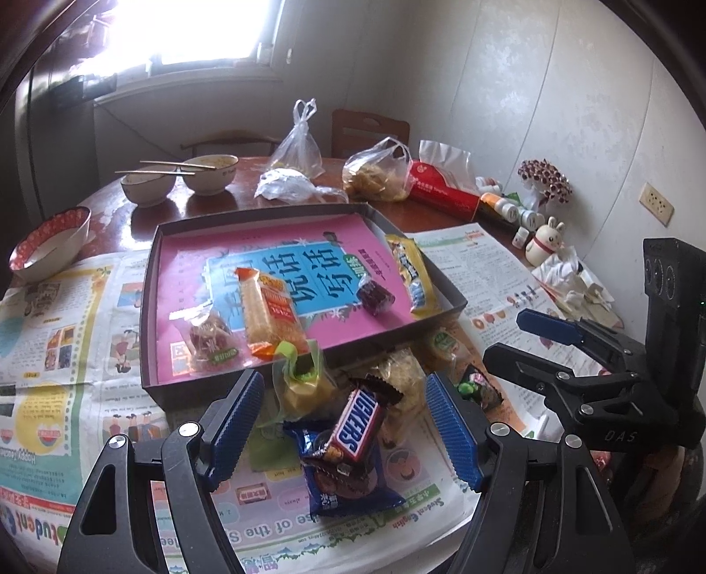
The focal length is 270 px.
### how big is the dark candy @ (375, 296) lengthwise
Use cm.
3.8 cm.

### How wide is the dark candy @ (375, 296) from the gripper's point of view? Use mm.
27 mm.

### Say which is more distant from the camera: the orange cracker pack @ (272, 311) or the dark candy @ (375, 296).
The dark candy.

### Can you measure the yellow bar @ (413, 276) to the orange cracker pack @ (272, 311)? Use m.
0.154 m.

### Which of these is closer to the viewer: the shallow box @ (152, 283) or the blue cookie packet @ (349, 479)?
The blue cookie packet.

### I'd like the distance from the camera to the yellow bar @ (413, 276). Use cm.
28.3 cm.

